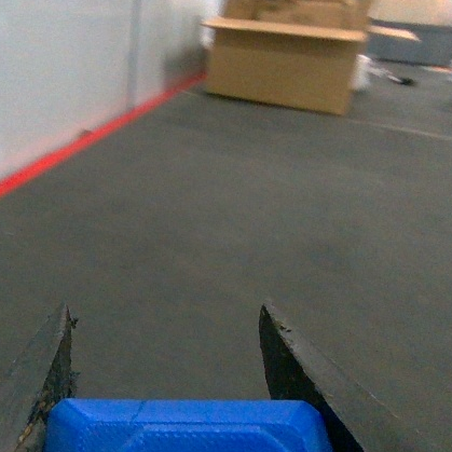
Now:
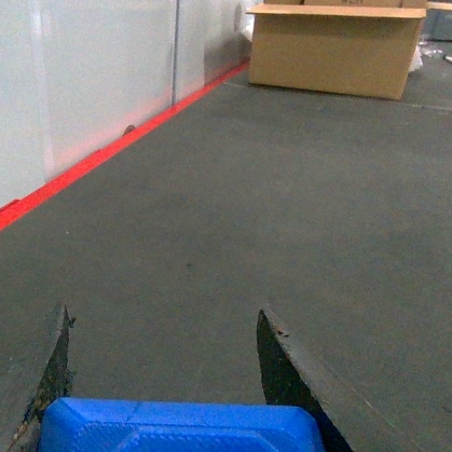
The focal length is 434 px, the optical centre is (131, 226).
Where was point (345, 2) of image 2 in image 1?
[294, 21]
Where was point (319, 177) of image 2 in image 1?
[258, 187]
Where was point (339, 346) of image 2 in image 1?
[251, 346]
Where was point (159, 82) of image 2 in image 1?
[115, 87]
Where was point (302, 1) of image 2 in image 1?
[255, 17]
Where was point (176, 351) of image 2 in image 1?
[101, 348]
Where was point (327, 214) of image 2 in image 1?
[260, 222]
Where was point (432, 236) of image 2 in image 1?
[350, 246]
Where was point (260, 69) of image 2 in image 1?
[216, 80]
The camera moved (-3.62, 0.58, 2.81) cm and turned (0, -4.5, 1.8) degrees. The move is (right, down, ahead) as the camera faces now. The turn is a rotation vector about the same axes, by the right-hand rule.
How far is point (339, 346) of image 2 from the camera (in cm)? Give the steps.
Same point in image 1: (251, 346)
Lens distortion: small
Without the rotation = (251, 346) rotated by (0, 4.5, -1.8) degrees = (292, 345)
Disparity in x = 292 - 339 = -47 px
Pixels from centre = 292 - 131 = 161 px
Depth = (focal length · move right - pixels from centre · move ahead) / disparity = (434 · (-3.62) - 161 · 2.81) / (-47) = (-1571.08 - 452.41) / (-47) = -2023.49 / (-47) = 43.1 cm
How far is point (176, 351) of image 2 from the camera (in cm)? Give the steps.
Same point in image 1: (101, 348)
Lens distortion: small
Without the rotation = (101, 348) rotated by (0, 4.5, -1.8) degrees = (139, 348)
Disparity in x = 139 - 176 = -37 px
Pixels from centre = 139 - 131 = 8 px
Depth = (focal length · move right - pixels from centre · move ahead) / disparity = (434 · (-3.62) - 8 · 2.81) / (-37) = (-1571.08 - 22.48) / (-37) = -1593.56 / (-37) = 43.1 cm
